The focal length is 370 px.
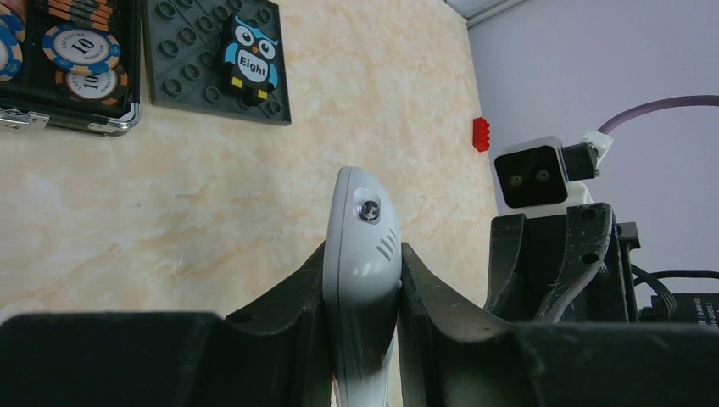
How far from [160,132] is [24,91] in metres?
0.093

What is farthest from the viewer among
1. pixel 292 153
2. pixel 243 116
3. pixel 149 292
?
pixel 292 153

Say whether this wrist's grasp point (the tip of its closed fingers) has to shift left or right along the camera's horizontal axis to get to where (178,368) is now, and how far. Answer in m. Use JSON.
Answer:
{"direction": "left", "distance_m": 0.016}

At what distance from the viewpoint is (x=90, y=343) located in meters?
0.033

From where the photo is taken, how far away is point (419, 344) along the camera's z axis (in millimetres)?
76

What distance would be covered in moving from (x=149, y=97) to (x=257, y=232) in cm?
13.9

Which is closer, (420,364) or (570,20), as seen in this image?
(420,364)

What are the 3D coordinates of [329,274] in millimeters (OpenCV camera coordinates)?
(-9, 18, 92)

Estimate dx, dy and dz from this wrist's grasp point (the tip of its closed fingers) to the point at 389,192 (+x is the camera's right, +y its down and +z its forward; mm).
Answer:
(33, -35, 348)

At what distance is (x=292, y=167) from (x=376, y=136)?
15.5cm

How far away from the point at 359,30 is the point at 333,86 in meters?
0.118

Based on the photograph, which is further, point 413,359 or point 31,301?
point 31,301

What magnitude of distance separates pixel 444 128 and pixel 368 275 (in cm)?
59.9

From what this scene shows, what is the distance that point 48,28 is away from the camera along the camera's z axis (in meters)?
0.222

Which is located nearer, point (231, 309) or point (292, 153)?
point (231, 309)

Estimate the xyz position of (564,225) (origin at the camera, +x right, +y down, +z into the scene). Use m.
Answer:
(0.119, 0.013, 0.219)

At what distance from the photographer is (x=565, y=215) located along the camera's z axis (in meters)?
0.221

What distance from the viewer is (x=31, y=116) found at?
0.198 m

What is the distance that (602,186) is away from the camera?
2.323ft

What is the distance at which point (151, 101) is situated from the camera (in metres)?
0.277

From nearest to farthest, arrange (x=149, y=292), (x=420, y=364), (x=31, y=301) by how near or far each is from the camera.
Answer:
1. (x=420, y=364)
2. (x=31, y=301)
3. (x=149, y=292)

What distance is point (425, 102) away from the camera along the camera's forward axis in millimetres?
613

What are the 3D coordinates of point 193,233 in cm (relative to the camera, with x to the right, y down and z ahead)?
(-13.7, 2.4, 29.0)

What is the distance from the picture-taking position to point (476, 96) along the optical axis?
2.605ft

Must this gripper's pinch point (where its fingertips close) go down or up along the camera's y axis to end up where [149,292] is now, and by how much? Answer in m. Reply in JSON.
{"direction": "down", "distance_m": 0.044}

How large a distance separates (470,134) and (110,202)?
2.079 feet

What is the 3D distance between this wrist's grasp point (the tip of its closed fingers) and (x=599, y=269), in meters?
0.130
